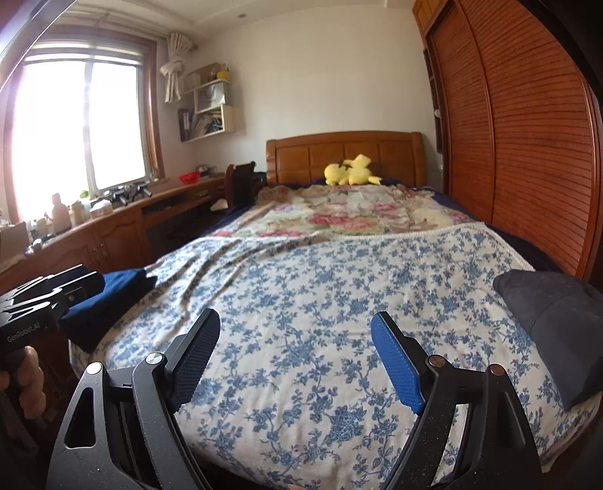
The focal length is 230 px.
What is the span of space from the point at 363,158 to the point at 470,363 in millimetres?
1751

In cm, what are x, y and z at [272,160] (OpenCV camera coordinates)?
(-21.1, -84.6, 206.5)

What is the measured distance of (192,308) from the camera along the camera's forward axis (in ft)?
1.866

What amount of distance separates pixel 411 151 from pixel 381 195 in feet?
2.174

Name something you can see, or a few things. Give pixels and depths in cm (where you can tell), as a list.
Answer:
- folded dark grey garment [554,320]
- cluttered wooden desk [112,225]: 101.2 cm

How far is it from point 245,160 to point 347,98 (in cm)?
118.6

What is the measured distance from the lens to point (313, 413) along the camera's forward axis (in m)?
0.266

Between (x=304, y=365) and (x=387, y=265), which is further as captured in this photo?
(x=387, y=265)

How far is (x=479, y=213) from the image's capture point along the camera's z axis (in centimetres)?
99.4

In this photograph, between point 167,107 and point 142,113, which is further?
point 167,107

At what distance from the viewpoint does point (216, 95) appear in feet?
5.892

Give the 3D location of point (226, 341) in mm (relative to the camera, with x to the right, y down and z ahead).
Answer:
(-142, 190, 442)

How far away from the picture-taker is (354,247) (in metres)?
0.830

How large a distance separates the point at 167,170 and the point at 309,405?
224.6 centimetres

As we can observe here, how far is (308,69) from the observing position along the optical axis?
169.6 cm

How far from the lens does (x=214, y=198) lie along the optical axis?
1998mm

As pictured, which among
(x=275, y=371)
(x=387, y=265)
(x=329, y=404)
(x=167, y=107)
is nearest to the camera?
(x=329, y=404)

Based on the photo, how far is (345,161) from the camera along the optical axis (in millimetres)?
1809
